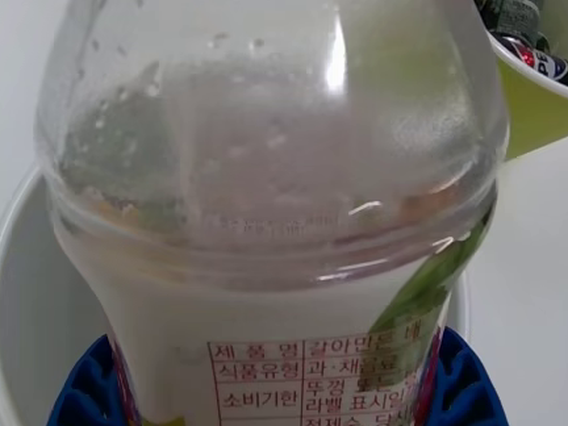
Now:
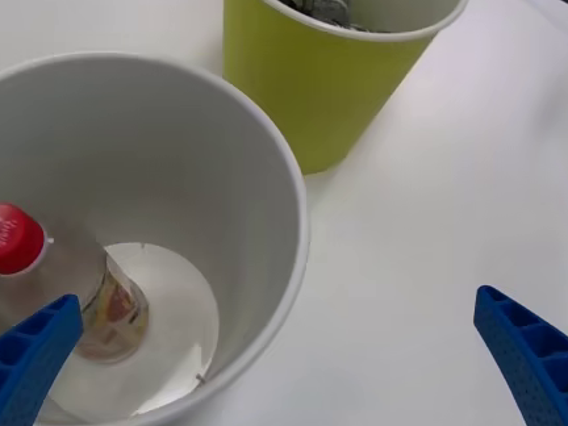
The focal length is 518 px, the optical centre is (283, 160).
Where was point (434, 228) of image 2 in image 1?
[552, 275]
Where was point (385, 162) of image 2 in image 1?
[518, 187]
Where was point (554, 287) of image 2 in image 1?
out of view
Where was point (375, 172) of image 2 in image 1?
[503, 197]
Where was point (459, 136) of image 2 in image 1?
out of view
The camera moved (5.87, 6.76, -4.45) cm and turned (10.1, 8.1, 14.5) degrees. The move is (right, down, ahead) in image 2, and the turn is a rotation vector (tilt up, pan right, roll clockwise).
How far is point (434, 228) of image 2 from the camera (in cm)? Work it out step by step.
Same point in image 1: (552, 275)
Lens distortion: small
Corrected for the turn = (552, 275) rotated by (-10.1, -8.1, -14.5) degrees = (505, 302)
Parallax in y = 302 - 228 = 74 px
Pixels from centre = 302 - 160 = 142 px
Depth = (focal length * move down - pixels from centre * move ahead) / parallax = (518 * 6.76 - 142 * (-4.45)) / 74 = (3501.68 - (-631.9)) / 74 = 4133.58 / 74 = 55.9 cm
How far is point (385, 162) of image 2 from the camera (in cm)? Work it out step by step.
Same point in image 1: (518, 187)
Lens distortion: small
Corrected for the turn = (518, 187) rotated by (-10.1, -8.1, -14.5) degrees = (448, 226)
Parallax in y = 226 - 162 = 64 px
Pixels from centre = 226 - 160 = 66 px
Depth = (focal length * move down - pixels from centre * move ahead) / parallax = (518 * 6.76 - 66 * (-4.45)) / 64 = (3501.68 - (-293.7)) / 64 = 3795.38 / 64 = 59.3 cm
